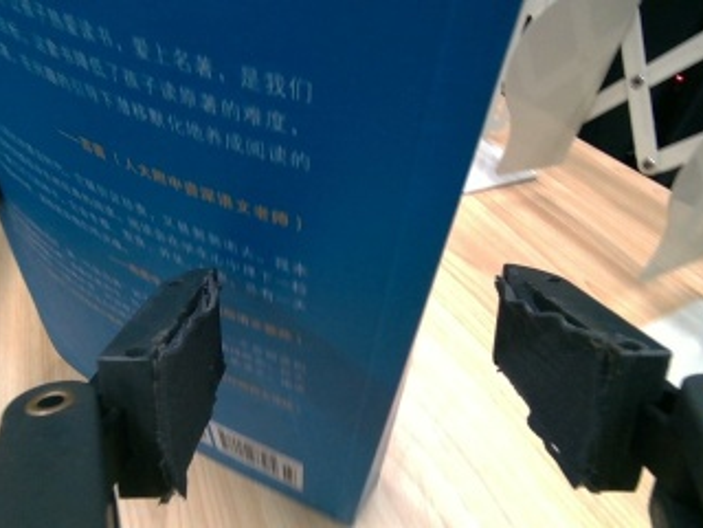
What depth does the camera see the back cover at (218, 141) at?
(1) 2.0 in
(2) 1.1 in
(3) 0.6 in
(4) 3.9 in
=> 4
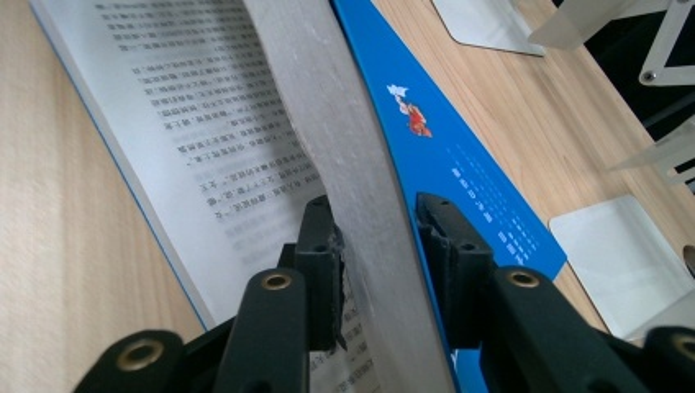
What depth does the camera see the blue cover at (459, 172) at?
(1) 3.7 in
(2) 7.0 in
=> 2
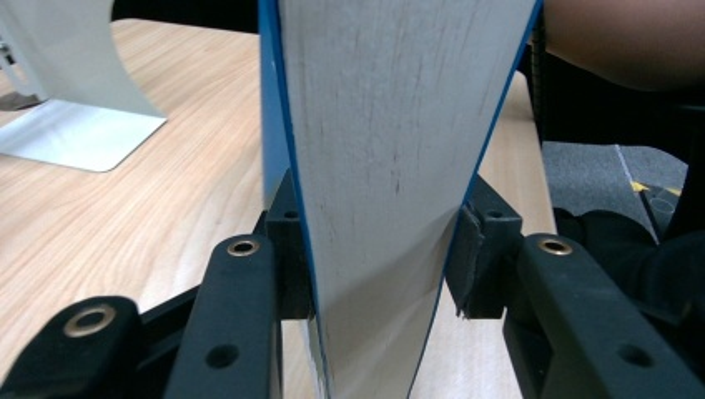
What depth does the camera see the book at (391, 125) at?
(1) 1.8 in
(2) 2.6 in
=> 2
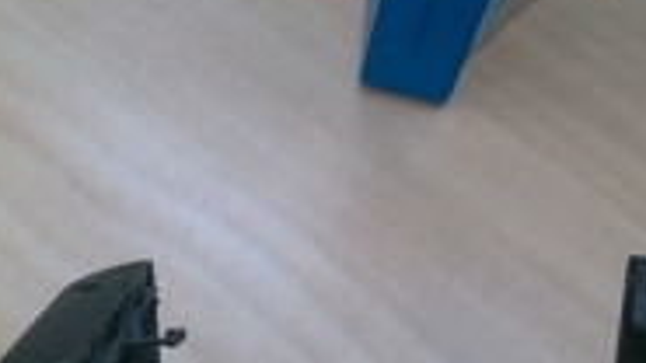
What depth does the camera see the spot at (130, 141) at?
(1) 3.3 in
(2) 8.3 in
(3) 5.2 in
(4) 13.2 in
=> 2
